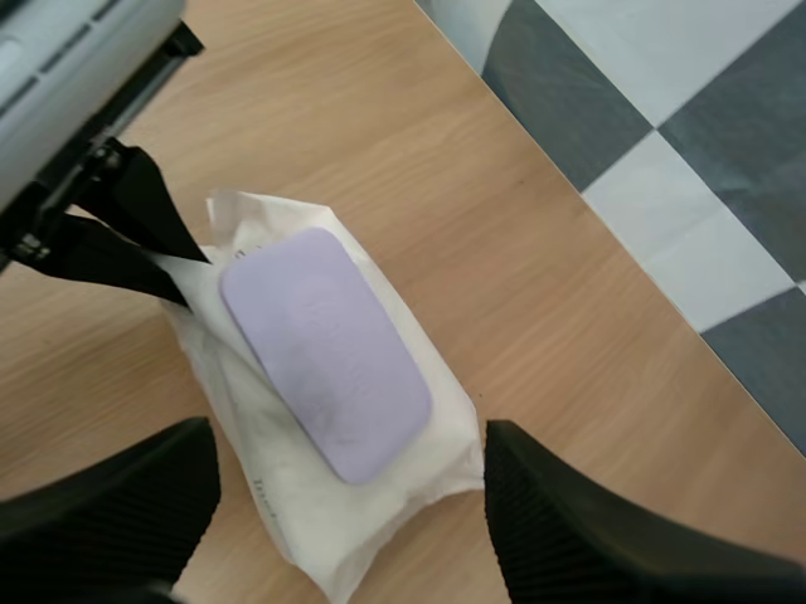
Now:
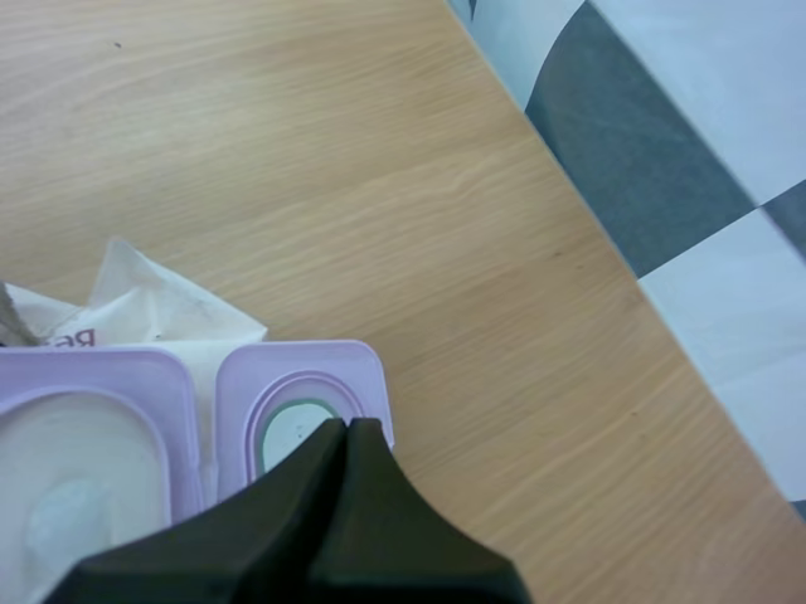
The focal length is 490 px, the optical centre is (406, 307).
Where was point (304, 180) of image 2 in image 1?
[332, 147]
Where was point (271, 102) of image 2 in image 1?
[295, 90]
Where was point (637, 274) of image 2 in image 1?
[579, 190]
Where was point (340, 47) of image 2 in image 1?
[335, 40]
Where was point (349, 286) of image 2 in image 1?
[380, 219]
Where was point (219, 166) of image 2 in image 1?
[270, 143]
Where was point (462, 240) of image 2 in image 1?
[452, 179]
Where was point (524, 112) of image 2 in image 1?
[481, 77]
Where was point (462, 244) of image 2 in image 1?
[453, 182]
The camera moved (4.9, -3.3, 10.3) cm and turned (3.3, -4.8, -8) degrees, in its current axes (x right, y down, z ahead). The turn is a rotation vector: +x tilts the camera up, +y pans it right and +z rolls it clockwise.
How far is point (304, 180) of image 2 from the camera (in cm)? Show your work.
In image 1: (332, 147)
Lens distortion: small
Corrected for the turn = (332, 147) rotated by (-3.3, 4.8, 8) degrees = (395, 173)
Parallax in x = 395 - 304 = 91 px
Pixels from centre = 395 - 406 = -11 px
Depth = (focal length · move right - pixels from centre · move ahead) / parallax = (490 · 4.9 - (-11) · 10.3) / 91 = (2401 - (-113.3)) / 91 = 2514.3 / 91 = 27.6 cm
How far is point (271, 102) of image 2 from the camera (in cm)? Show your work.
In image 1: (295, 90)
Lens distortion: small
Corrected for the turn = (295, 90) rotated by (-3.3, 4.8, 8) degrees = (367, 115)
Parallax in x = 367 - 271 = 96 px
Pixels from centre = 367 - 406 = -39 px
Depth = (focal length · move right - pixels from centre · move ahead) / parallax = (490 · 4.9 - (-39) · 10.3) / 96 = (2401 - (-401.7)) / 96 = 2802.7 / 96 = 29.2 cm
